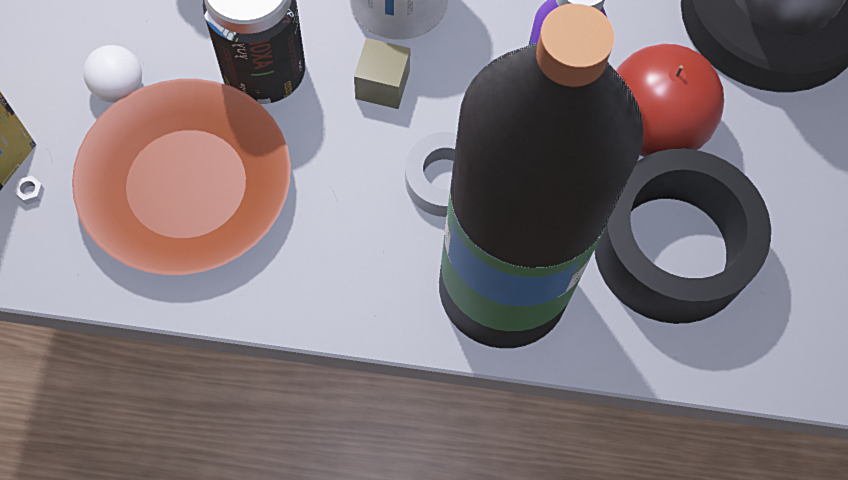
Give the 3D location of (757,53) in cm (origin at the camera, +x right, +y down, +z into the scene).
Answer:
(23.5, -13.1, 76.0)

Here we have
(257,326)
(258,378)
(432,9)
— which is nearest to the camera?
(257,326)

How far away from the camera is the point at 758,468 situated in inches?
51.30

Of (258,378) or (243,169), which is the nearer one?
(243,169)

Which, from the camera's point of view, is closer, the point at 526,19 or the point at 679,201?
the point at 679,201

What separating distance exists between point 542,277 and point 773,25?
307 millimetres

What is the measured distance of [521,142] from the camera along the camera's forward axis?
478 millimetres

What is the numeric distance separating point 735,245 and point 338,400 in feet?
2.304

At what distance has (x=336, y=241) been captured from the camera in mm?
737

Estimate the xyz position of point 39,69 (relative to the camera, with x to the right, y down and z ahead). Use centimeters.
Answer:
(-27.8, -12.3, 77.9)

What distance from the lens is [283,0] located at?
682mm

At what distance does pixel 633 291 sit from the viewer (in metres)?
0.700

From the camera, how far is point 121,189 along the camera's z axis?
740 mm

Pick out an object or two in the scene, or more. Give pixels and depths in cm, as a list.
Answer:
- plate [181, 176]: 74.7 cm
- nut [24, 185]: 74.1 cm

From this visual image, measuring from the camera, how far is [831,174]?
0.766 m

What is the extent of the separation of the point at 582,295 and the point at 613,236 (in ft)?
0.181

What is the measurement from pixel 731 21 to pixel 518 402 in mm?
667

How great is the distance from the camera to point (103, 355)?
133.2cm
